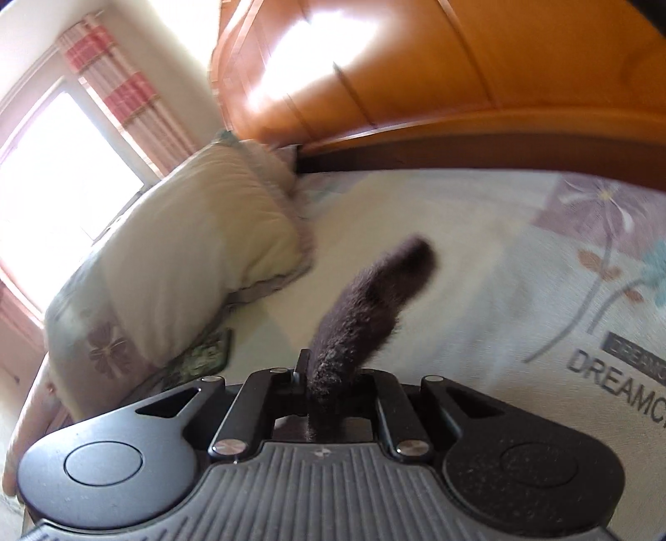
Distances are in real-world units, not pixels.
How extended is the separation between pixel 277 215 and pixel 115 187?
7.367ft

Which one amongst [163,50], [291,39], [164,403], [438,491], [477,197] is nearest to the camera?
[438,491]

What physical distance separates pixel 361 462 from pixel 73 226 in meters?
2.748

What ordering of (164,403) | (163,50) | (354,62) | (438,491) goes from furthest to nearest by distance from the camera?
1. (163,50)
2. (354,62)
3. (164,403)
4. (438,491)

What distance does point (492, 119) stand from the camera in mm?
257

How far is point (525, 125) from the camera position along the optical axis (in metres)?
0.228

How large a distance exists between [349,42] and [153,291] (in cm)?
47.1

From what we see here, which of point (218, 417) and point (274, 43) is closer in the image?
point (218, 417)

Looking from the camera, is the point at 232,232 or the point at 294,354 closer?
the point at 294,354

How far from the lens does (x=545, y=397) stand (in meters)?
0.127

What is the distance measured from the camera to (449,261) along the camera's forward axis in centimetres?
25.3

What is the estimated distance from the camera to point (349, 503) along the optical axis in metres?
0.041

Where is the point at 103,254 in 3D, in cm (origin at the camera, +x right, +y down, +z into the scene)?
(-38.6, -5.8, 45.1)

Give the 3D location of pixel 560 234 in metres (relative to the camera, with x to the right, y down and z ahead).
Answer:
(0.182, -0.040, 0.183)

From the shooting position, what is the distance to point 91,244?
6.457 feet

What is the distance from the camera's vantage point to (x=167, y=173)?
6.186ft

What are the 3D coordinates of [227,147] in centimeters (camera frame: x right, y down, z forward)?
(-18.9, -27.8, 55.7)

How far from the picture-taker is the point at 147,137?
5.737 feet

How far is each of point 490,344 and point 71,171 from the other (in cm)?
276.0

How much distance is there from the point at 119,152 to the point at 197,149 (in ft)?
2.159

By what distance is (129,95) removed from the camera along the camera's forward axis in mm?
1583

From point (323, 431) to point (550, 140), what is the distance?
1.033ft

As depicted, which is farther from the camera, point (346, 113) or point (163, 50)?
point (163, 50)
